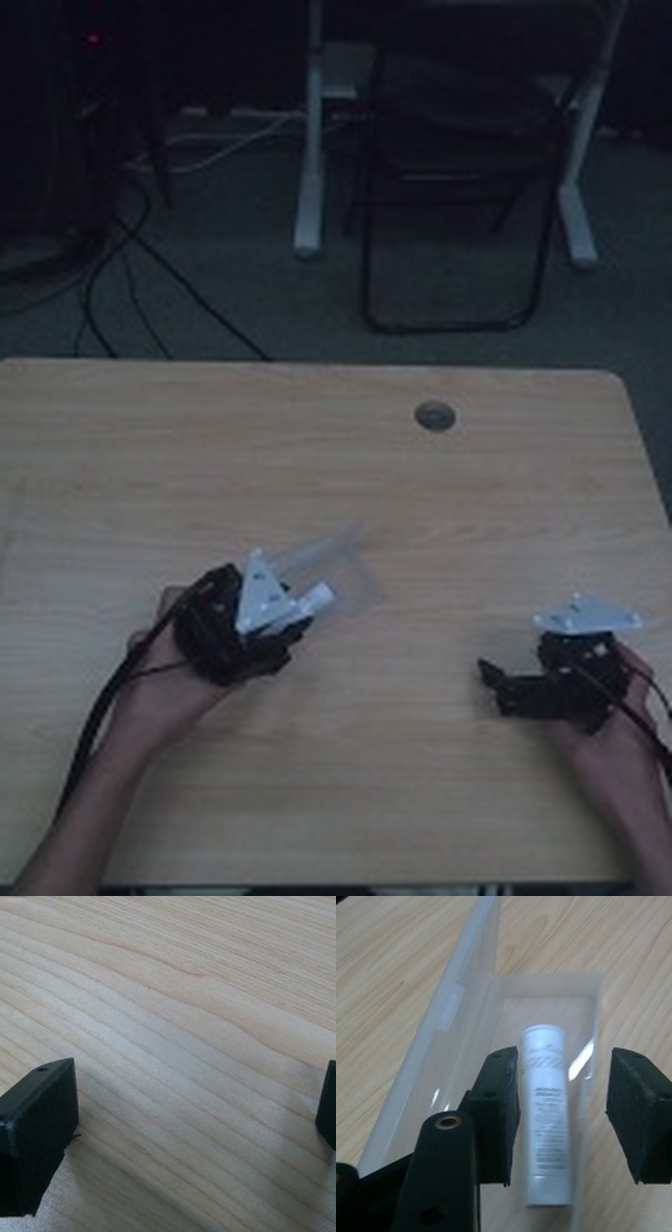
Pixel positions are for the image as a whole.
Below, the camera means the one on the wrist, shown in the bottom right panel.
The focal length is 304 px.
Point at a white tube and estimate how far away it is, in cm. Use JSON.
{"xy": [545, 1127], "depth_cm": 12.3}
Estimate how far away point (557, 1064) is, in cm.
14.6
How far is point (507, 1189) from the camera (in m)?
0.151
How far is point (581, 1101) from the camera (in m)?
0.166
